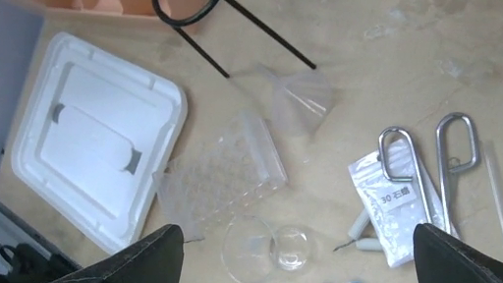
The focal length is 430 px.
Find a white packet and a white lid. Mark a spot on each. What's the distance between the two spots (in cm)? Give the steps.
White packet: pixel (390, 198), depth: about 35.7 cm
White lid: pixel (107, 109), depth: about 55.4 cm
Offset across the image: about 34.6 cm
Depth offset = 55.4 - 35.7 = 19.7 cm
Straight-line distance = sqrt(offset across the image^2 + depth offset^2) = sqrt(34.6^2 + 19.7^2) = 39.8 cm
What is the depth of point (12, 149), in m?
0.64
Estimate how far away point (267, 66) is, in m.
0.44
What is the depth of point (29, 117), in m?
0.63
